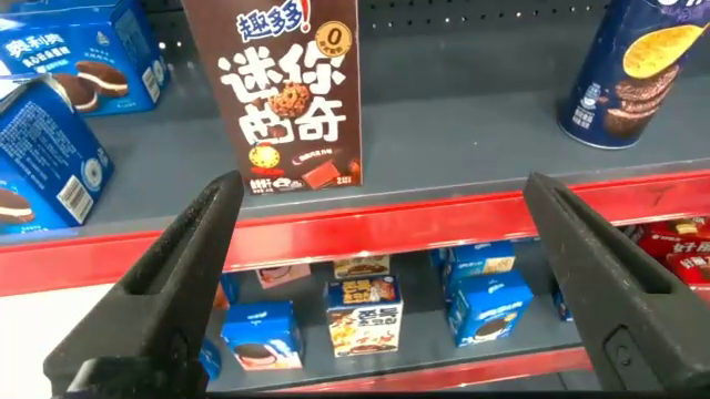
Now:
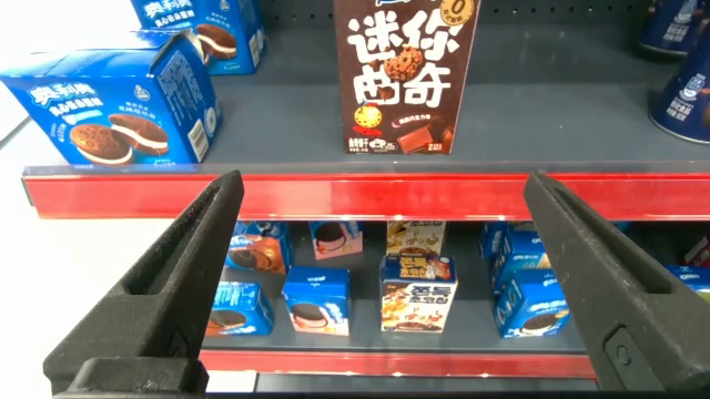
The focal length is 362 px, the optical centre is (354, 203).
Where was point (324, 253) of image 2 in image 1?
[270, 281]
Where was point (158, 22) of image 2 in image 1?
[26, 62]
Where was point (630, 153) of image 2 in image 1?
[543, 165]
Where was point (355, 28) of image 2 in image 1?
[226, 67]
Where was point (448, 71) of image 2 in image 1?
[340, 103]
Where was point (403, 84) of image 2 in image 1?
[294, 121]
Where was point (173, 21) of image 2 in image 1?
[45, 60]
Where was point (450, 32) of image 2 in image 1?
[333, 64]
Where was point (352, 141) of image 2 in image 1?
[253, 182]
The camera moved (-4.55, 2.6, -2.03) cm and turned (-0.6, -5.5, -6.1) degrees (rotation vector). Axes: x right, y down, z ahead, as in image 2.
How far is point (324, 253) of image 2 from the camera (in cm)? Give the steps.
Match in image 1: (270, 281)
Lens distortion: small
Corrected for the turn = (270, 281) rotated by (0.6, 5.5, 6.1) degrees = (299, 268)
Disparity in x = 299 − 324 = -25 px
Pixels from centre = 299 − 354 = -55 px
Depth = (focal length × move right − pixels from centre × move ahead) ÷ disparity = (362 × (-4.55) − (-55) × (-2.03)) ÷ (-25) = (-1647.1 − 111.65) ÷ (-25) = -1758.75 ÷ (-25) = 70.3 cm
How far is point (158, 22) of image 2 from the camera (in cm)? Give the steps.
Match in image 1: (26, 62)
Lens distortion: small
Corrected for the turn = (26, 62) rotated by (0.6, 5.5, 6.1) degrees = (98, 38)
Disparity in x = 98 − 158 = -60 px
Pixels from centre = 98 − 354 = -256 px
Depth = (focal length × move right − pixels from centre × move ahead) ÷ disparity = (362 × (-4.55) − (-256) × (-2.03)) ÷ (-60) = (-1647.1 − 519.68) ÷ (-60) = -2166.78 ÷ (-60) = 36.1 cm
